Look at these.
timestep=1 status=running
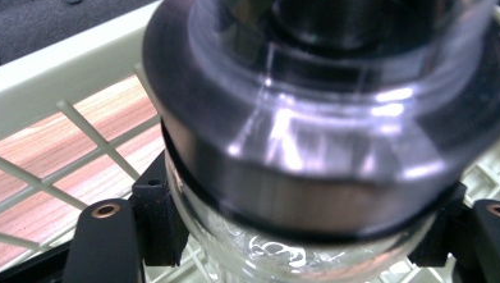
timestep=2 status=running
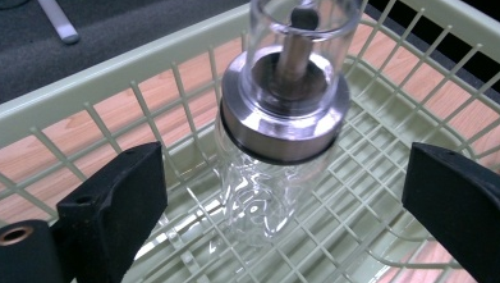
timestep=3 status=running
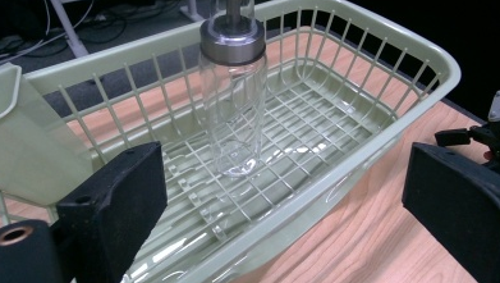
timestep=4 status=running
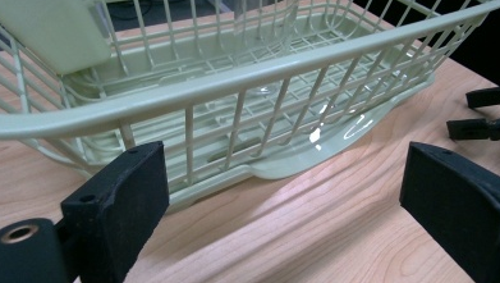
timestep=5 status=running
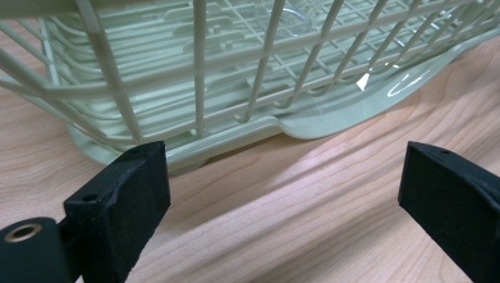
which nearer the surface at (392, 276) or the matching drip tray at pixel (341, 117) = surface at (392, 276)
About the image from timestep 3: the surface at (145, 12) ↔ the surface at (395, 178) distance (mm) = 2058
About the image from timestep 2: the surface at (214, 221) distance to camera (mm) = 244
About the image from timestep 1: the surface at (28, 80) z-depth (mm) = 89
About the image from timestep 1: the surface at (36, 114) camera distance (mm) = 98
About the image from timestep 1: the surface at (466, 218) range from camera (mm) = 72
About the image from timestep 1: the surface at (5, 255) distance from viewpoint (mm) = 205
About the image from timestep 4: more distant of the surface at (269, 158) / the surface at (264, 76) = surface at (269, 158)
